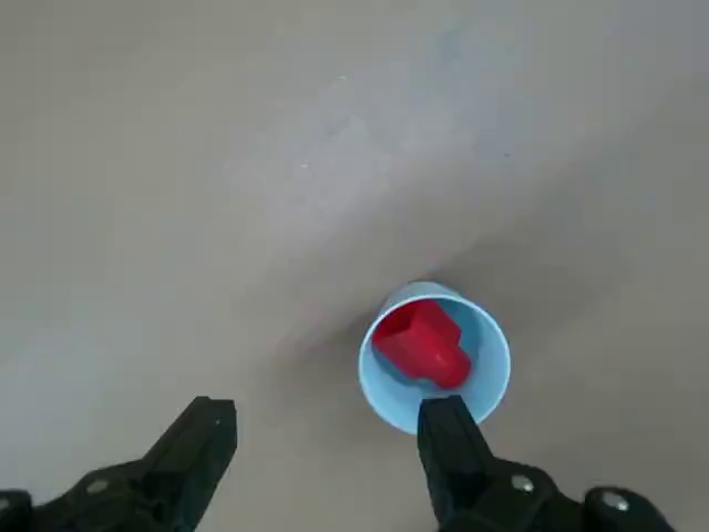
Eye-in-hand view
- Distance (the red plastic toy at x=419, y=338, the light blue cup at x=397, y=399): 4.1 centimetres.
